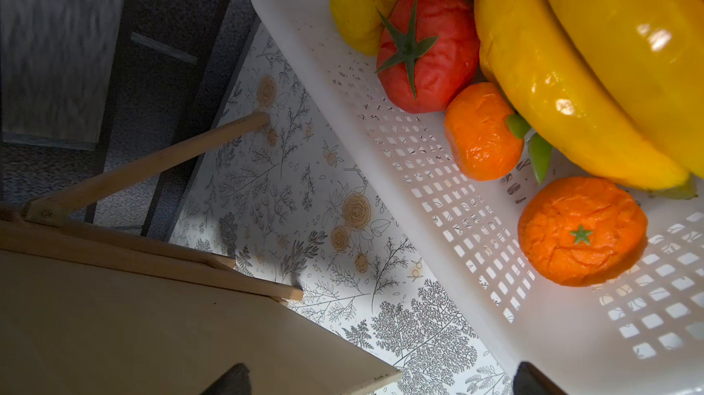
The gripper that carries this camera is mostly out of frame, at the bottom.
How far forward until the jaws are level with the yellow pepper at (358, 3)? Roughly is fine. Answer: approx. 17 centimetres
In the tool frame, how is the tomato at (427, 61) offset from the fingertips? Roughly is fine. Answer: right 3 centimetres, up 10 centimetres, forward 14 centimetres
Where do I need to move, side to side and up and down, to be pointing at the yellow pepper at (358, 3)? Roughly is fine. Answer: left 2 centimetres, up 13 centimetres
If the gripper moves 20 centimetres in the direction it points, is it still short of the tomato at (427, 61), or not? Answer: no
